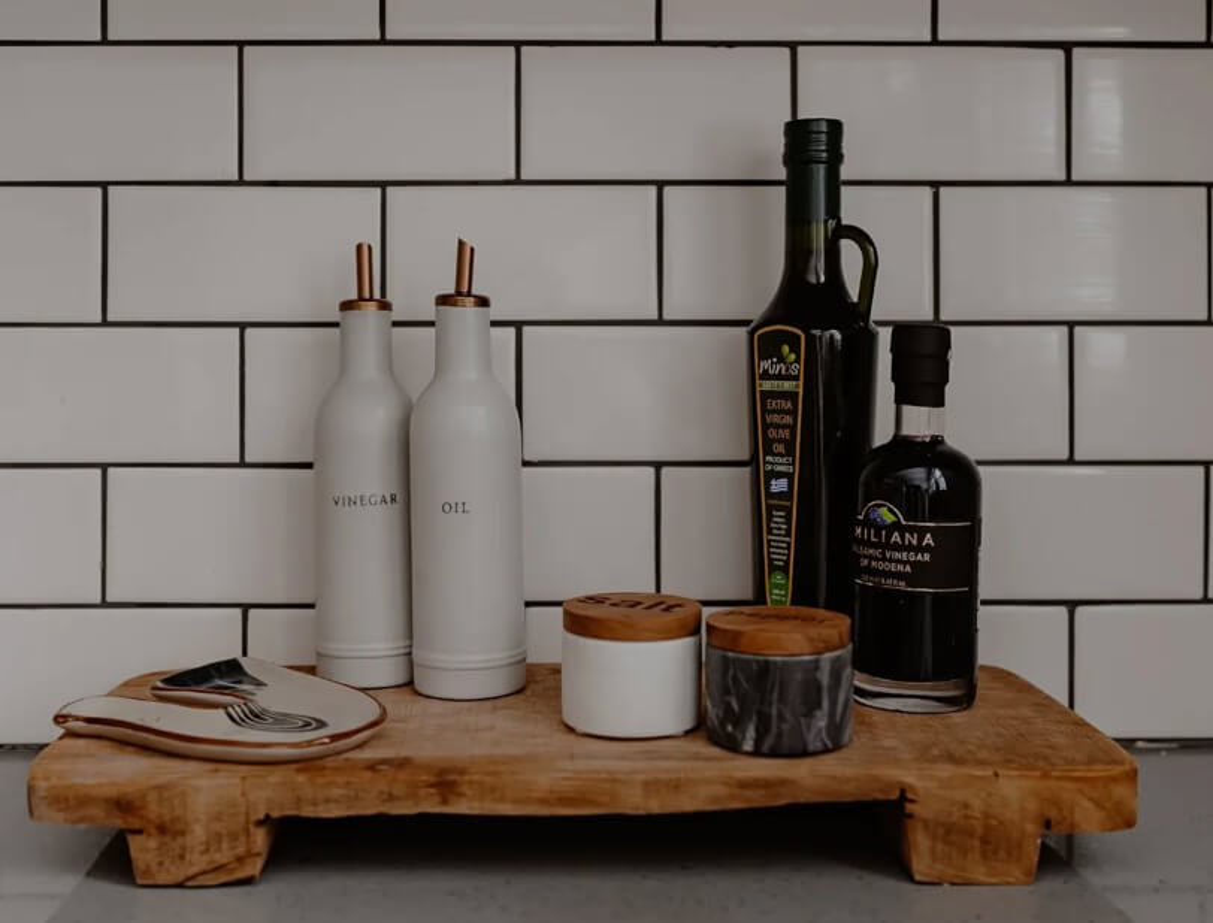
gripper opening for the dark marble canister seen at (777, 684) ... 8 centimetres
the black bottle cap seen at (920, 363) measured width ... 3 centimetres
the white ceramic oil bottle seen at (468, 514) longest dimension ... 25 centimetres
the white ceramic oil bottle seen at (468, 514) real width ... 6 centimetres
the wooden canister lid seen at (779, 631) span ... 7 centimetres
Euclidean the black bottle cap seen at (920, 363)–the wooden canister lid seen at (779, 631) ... 18 centimetres
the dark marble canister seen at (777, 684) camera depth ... 88 centimetres
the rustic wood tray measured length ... 54 centimetres
